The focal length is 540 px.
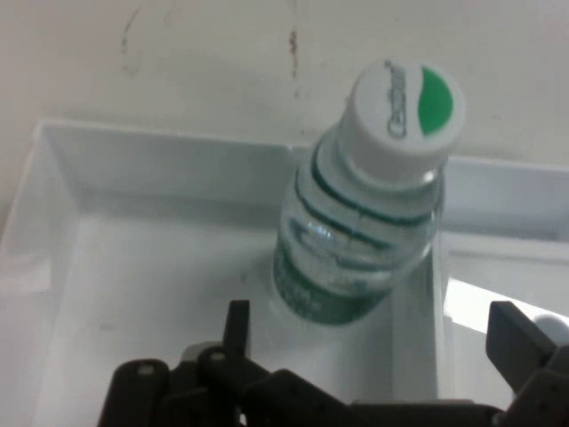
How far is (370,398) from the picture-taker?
0.953ft

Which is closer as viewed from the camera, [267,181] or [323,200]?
[323,200]

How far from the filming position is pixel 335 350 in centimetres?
29.8

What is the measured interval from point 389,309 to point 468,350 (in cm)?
7.5

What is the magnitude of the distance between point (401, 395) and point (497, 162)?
0.130 metres

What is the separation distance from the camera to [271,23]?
387 mm

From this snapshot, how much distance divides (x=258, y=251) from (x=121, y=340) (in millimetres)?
90

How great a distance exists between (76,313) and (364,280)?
6.56 inches

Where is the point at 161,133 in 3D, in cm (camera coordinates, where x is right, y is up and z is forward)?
(-6.1, 3.9, 26.4)

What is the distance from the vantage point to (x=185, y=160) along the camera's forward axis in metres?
0.284

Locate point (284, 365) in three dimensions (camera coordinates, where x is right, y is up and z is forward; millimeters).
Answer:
(0, -83, 294)

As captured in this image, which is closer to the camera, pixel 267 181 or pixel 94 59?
pixel 267 181

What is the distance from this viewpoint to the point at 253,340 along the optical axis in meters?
0.297

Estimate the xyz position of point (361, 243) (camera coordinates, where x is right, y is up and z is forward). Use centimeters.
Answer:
(2.9, -1.1, 20.2)

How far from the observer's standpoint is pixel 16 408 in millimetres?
240

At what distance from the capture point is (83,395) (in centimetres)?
28.1

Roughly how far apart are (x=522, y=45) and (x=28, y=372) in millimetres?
380

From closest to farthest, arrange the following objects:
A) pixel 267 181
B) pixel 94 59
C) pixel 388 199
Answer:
1. pixel 388 199
2. pixel 267 181
3. pixel 94 59

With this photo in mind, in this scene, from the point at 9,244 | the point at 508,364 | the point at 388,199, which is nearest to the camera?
the point at 508,364

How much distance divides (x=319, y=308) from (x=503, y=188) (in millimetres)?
122

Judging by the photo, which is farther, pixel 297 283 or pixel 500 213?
pixel 500 213

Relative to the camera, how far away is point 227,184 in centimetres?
30.5

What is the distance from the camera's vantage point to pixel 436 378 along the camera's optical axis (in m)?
0.246
